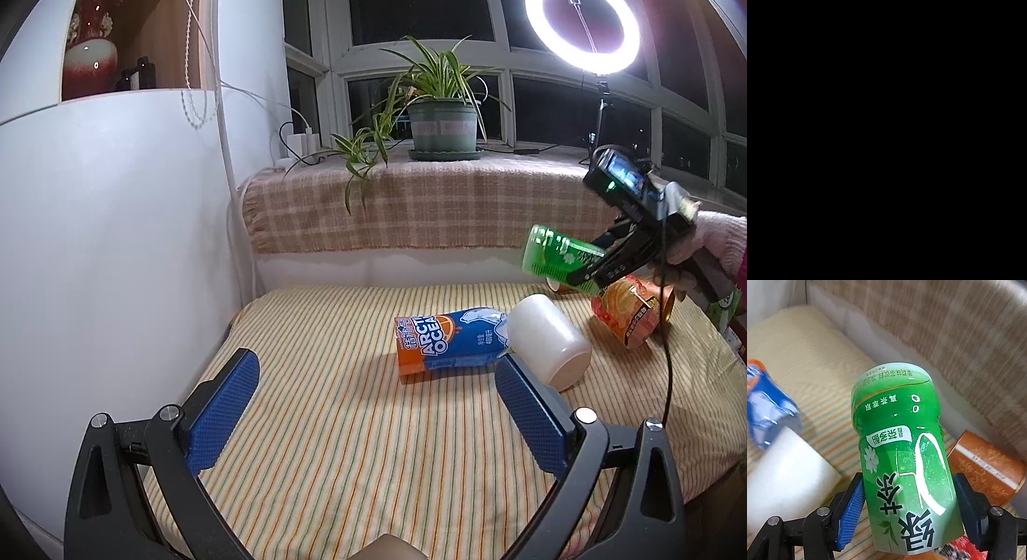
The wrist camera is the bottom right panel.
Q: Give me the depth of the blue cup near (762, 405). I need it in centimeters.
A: The depth is 16.5 cm.
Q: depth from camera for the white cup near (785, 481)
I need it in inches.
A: Around 5.2 in.
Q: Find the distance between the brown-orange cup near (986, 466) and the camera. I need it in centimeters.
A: Depth: 17.3 cm.
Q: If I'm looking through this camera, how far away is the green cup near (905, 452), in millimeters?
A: Roughly 98 mm.
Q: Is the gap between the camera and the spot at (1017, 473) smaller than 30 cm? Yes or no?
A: Yes.
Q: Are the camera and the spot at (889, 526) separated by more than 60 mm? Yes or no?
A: Yes.
